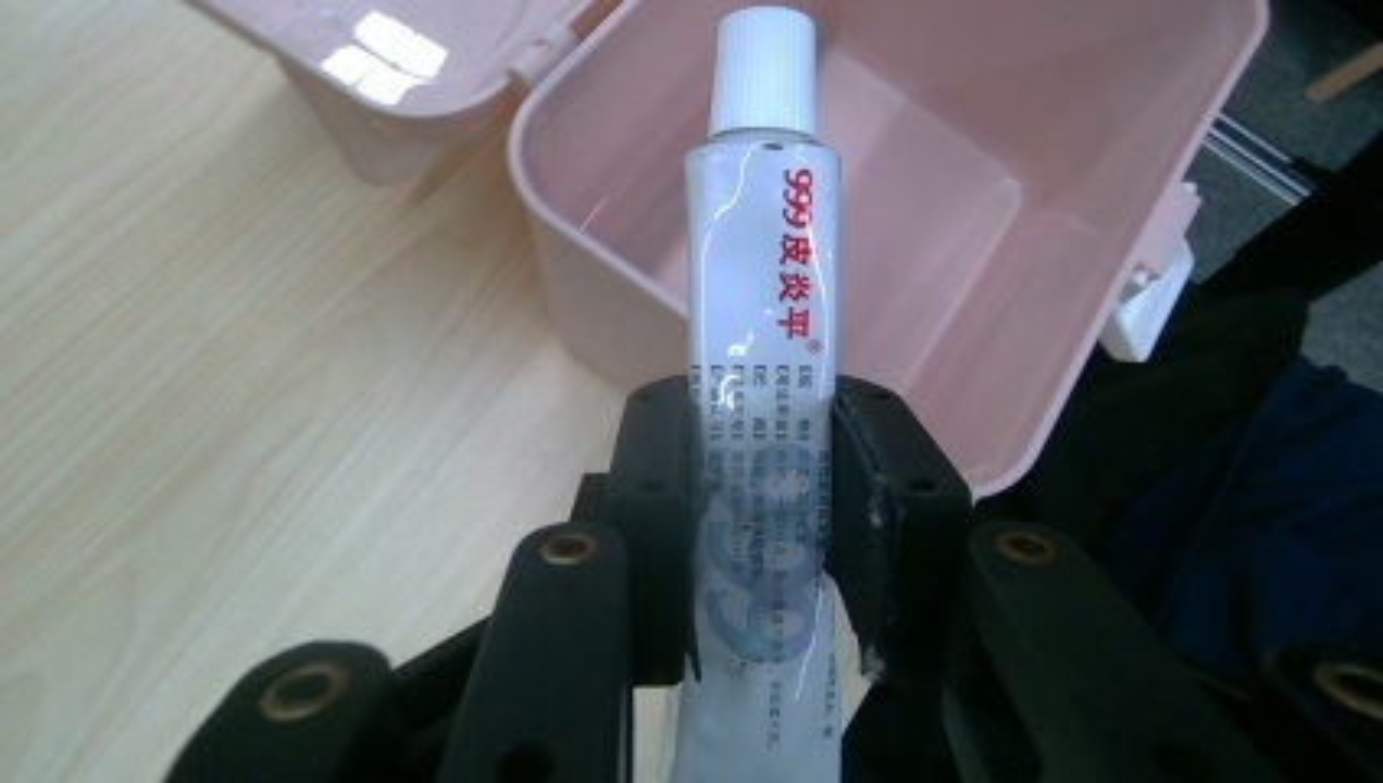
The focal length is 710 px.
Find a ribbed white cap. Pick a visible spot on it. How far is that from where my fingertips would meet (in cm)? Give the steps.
Where the fingertips would meet: pixel (752, 439), depth: about 11.4 cm
Ribbed white cap: pixel (764, 73), depth: about 10.0 cm
Ahead = object depth - fingertip depth = 10.0 - 11.4 = -1.4 cm
Right of the fingertips: about 0.1 cm
Down from the fingertips: about -5.3 cm
Total distance = sqrt(ahead^2 + right^2 + down^2) = sqrt((-1.4)^2 + 0.1^2 + (-5.3)^2) = 5.5 cm
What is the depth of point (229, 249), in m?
0.28
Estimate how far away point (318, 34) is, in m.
0.19
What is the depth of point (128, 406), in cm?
26.3
